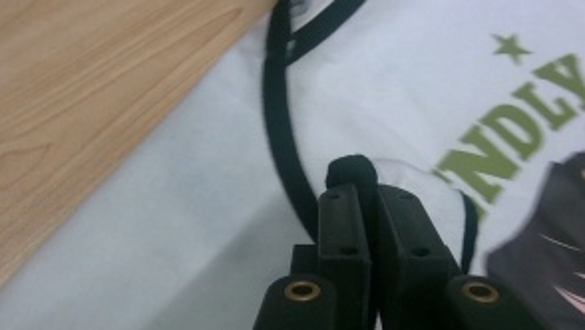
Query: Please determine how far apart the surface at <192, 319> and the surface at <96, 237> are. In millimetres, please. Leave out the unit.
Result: 47
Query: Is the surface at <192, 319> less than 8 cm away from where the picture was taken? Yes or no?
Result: no
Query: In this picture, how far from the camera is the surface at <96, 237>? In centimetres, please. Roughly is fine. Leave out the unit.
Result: 13
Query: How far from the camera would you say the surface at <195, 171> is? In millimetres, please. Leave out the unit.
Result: 147
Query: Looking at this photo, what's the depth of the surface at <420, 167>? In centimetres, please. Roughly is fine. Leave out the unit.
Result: 15
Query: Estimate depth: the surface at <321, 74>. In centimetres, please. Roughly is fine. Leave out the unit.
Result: 17
